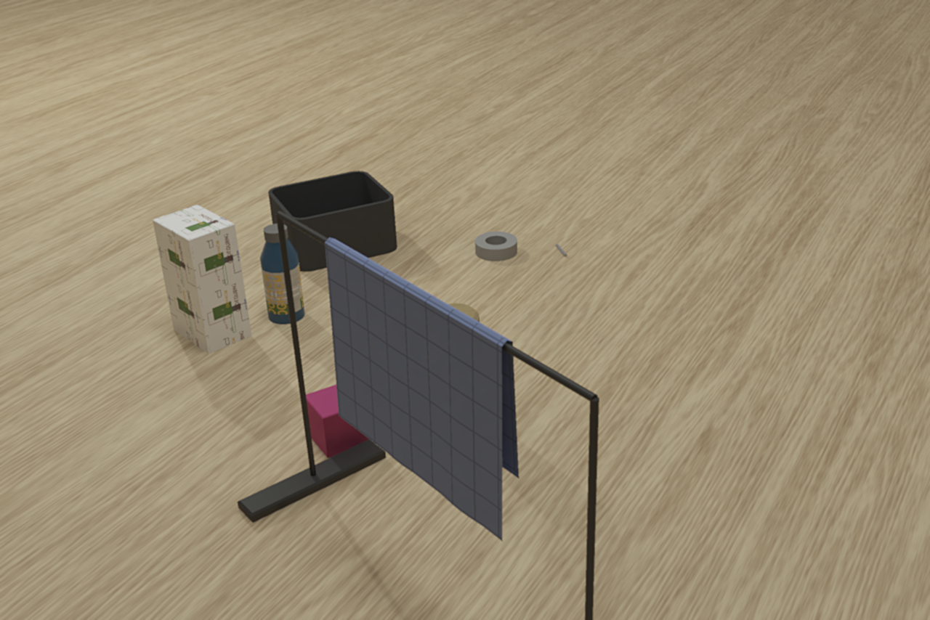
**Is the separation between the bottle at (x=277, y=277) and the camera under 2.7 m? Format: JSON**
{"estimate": true}

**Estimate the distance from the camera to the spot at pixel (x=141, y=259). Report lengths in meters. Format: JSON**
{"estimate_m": 1.60}

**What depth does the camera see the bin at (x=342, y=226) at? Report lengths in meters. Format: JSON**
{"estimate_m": 1.53}

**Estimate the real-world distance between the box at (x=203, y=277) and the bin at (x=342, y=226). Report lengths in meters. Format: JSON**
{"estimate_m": 0.28}

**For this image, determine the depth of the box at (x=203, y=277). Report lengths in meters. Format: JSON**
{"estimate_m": 1.30}

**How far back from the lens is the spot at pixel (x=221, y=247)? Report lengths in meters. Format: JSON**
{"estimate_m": 1.31}

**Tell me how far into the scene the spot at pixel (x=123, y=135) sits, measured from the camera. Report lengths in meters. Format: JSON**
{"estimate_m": 2.09}

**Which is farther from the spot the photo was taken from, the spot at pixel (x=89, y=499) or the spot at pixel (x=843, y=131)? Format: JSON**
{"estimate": "spot at pixel (x=843, y=131)"}

